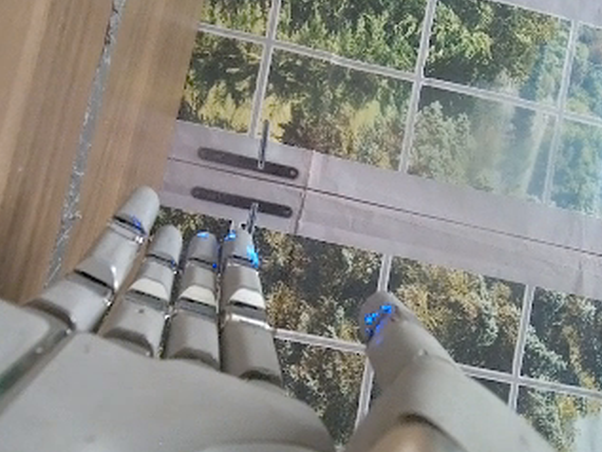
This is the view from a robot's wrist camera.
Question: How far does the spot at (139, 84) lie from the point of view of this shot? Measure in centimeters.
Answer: About 33 centimeters

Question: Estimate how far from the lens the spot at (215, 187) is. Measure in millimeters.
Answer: About 511 millimeters

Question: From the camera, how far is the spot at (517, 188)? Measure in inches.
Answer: About 23 inches

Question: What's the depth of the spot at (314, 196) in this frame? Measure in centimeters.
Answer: About 53 centimeters

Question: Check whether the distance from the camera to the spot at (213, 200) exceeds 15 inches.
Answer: Yep

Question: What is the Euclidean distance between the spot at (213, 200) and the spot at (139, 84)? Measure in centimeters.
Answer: About 19 centimeters

